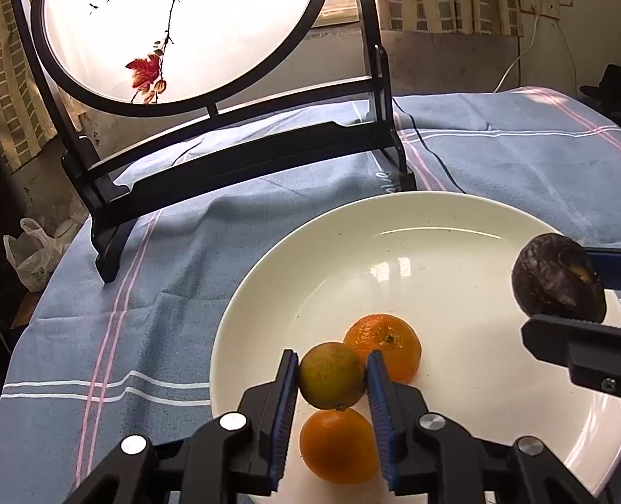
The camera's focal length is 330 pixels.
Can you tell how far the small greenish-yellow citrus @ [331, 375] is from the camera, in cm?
Approx. 10.5 cm

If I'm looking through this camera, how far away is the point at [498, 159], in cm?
Approx. 33.5 cm

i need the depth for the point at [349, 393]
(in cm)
Approx. 10.5 cm

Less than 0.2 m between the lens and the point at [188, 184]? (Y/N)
N

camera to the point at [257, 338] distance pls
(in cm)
Approx. 20.0 cm

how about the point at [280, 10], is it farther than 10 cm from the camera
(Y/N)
Y

